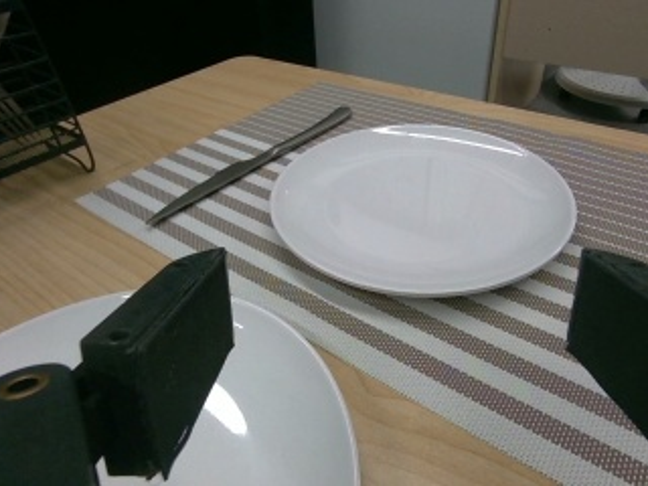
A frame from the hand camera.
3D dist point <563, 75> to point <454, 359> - 191.7 cm
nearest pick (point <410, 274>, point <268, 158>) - point <410, 274>
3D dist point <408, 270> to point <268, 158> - 17.8 cm
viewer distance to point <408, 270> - 25.3 cm
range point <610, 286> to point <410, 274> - 17.1 cm
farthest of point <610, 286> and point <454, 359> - point <454, 359>
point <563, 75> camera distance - 171.6 cm
